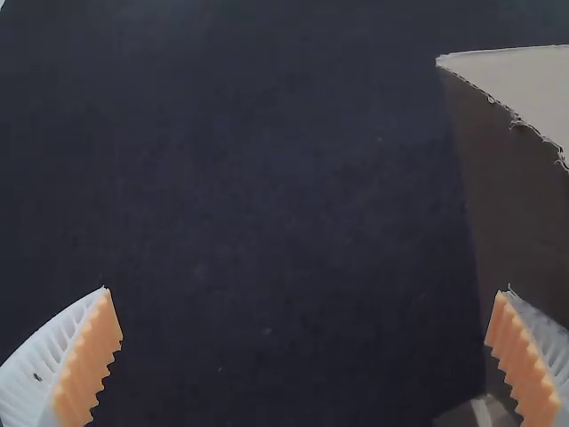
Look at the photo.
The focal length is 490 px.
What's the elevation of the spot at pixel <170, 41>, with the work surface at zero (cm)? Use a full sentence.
The spot at pixel <170, 41> is 0.0 cm above the work surface.
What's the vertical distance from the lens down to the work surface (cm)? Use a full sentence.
The camera is 27.4 cm above the work surface.
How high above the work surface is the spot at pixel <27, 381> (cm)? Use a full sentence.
Relative to the work surface, the height of the spot at pixel <27, 381> is 18.2 cm.
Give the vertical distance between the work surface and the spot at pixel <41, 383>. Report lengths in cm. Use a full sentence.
Measured up from the work surface, the spot at pixel <41, 383> is at 18.1 cm.
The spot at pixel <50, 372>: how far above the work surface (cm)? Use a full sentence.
Relative to the work surface, the height of the spot at pixel <50, 372> is 17.9 cm.
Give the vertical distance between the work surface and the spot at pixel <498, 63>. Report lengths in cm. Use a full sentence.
Relative to the work surface, the height of the spot at pixel <498, 63> is 16.6 cm.
